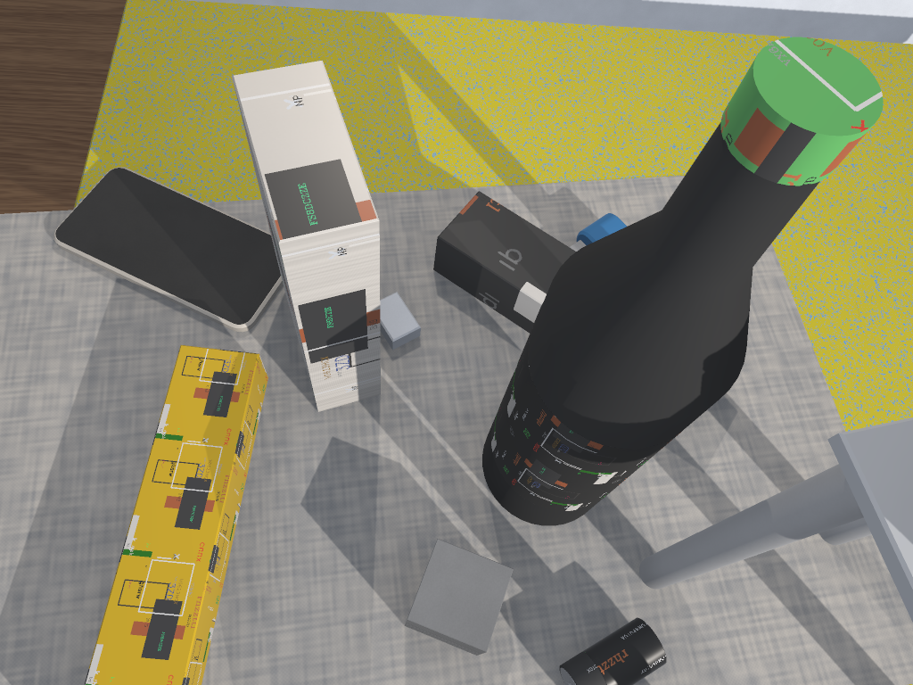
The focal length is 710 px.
the bottle near (670, 292) range from camera: 21 cm
the phone near (175, 248) range from camera: 46 cm
the spot at pixel (609, 503) range from camera: 42 cm
the cube near (459, 598) range from camera: 35 cm
the block near (397, 321) range from camera: 45 cm
the spot at pixel (421, 441) range from camera: 43 cm
